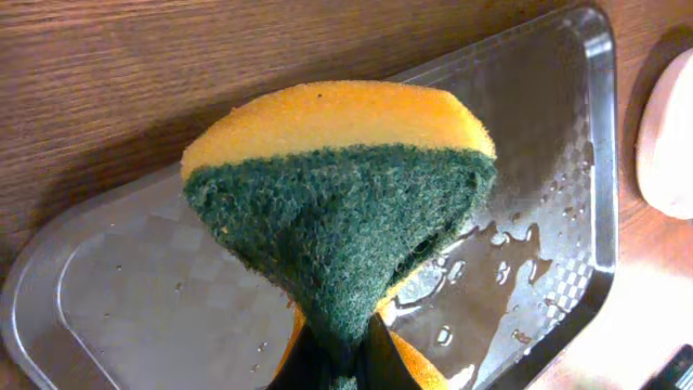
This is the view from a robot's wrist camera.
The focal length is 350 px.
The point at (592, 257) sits 362 millimeters from the camera.
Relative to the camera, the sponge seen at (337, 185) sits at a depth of 61 millimeters.
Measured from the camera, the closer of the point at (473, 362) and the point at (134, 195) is the point at (134, 195).
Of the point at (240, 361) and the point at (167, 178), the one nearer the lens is the point at (167, 178).
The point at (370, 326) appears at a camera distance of 73 millimeters.
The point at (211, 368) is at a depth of 186 millimeters.
